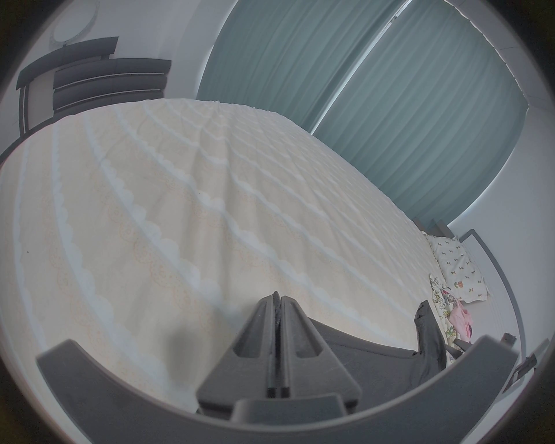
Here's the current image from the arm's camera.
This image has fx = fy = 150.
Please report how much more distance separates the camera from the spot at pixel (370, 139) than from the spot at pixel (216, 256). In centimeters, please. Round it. around 97 centimeters
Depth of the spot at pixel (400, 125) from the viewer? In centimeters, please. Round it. around 92 centimeters
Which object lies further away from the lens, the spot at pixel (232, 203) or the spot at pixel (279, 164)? the spot at pixel (279, 164)
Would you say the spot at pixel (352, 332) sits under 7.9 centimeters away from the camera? no
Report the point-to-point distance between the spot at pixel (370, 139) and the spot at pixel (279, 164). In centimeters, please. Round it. around 127 centimeters
